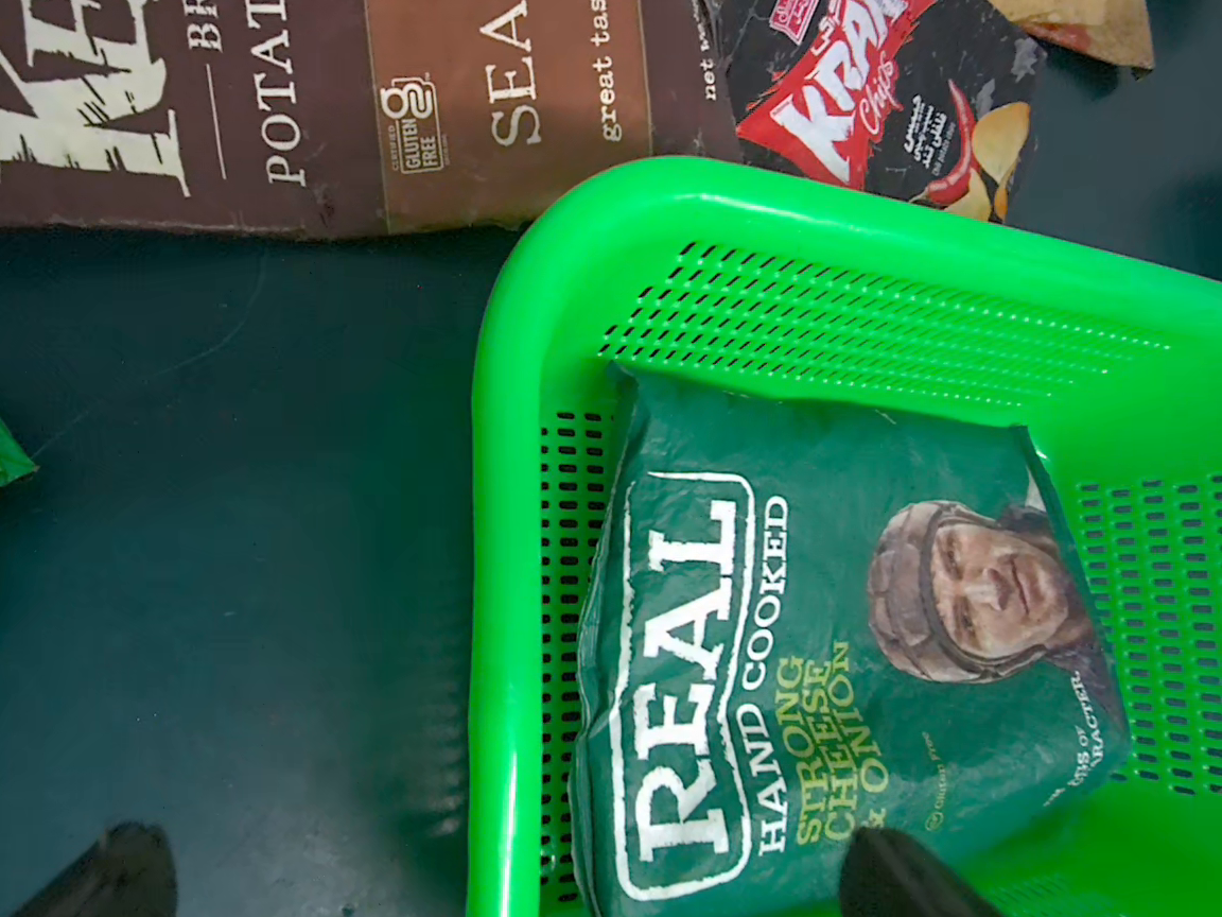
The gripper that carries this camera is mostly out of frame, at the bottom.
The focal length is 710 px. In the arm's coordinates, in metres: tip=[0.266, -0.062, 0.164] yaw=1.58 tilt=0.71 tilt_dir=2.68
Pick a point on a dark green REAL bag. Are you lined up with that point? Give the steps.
Dark green REAL bag: pixel (849, 656)
Where the gripper would land if it went straight down: (342, 699)
Error right in the picture ≈ 0.188 m
Error up in the picture ≈ 0.008 m
Picture right, in the arm's axes = (cos(yaw), sin(yaw)) = (cos(1.58), sin(1.58)) = (-0.009, 1.000)
Picture up, in the arm's axes = (-sin(yaw), cos(yaw)) = (-1.000, -0.009)
Move = error right × picture right + error up × picture up = 0.188 × (-0.009, 1.000) + 0.008 × (-1.000, -0.009) = (-0.010, 0.188) m
Target = tip + move = (0.266, -0.062) + (-0.010, 0.188) = (0.256, 0.126) m
Length of the move = √((-0.010)² + 0.188²) = 0.188 m
Lined up (within 0.02 m)? 0.188 ≥ 0.02, so no
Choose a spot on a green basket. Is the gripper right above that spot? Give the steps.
Green basket: pixel (1209, 886)
Where the gripper would land if it went straight down: (342, 699)
Error right in the picture ≈ 0.348 m
Error up in the picture ≈ -0.082 m
Picture right, in the arm's axes = (cos(yaw), sin(yaw)) = (cos(1.58), sin(1.58)) = (-0.009, 1.000)
Picture up, in the arm's axes = (-sin(yaw), cos(yaw)) = (-1.000, -0.009)
Move = error right × picture right + error up × picture up = 0.348 × (-0.009, 1.000) + (-0.082) × (-1.000, -0.009) = (0.079, 0.349) m
Target = tip + move = (0.266, -0.062) + (0.079, 0.349) = (0.345, 0.287) m
Length of the move = √(0.079² + 0.349²) = 0.358 m
Lined up (within 0.02 m)? 0.358 ≥ 0.02, so no
